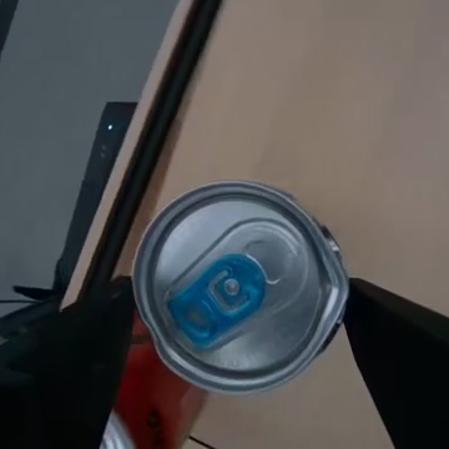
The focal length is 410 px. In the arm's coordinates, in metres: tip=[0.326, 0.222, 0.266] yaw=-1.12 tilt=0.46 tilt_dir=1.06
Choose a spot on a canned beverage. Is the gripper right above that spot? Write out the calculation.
Canned beverage: pixel (237, 287)
Where the gripper would land: (242, 298)
Gap right in the picture: about 0.000 m
Gap up in the picture: about 0.004 m
Picture right, in the arm's axes = (cos(yaw), sin(yaw)) = (cos(-1.12), sin(-1.12)) = (0.436, -0.900)
Picture up, in the arm's axes = (-sin(yaw), cos(yaw)) = (0.900, 0.436)
Move = gap right * picture right + gap up * picture up = 0.000 * (0.436, -0.900) + 0.004 * (0.900, 0.436) = (0.004, 0.002) m
Target = tip + move = (0.326, 0.222) + (0.004, 0.002) = (0.330, 0.224) m
Distance to move = sqrt(0.004^2 + 0.002^2) = 0.004 m
Lined up (within 0.02 m)? 0.004 < 0.02, so yes
